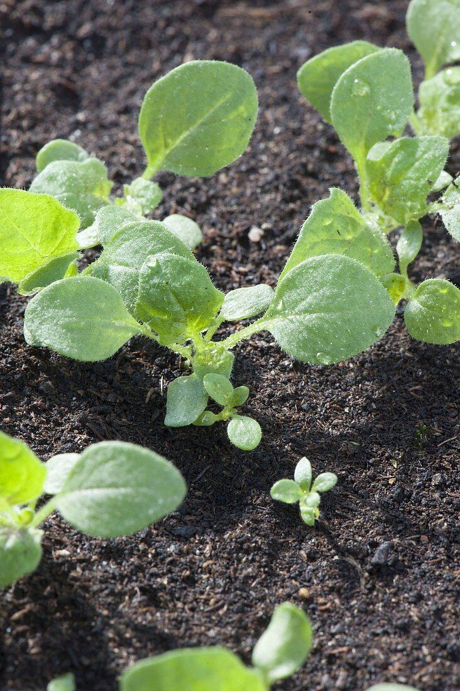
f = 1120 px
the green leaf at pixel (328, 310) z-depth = 18 cm
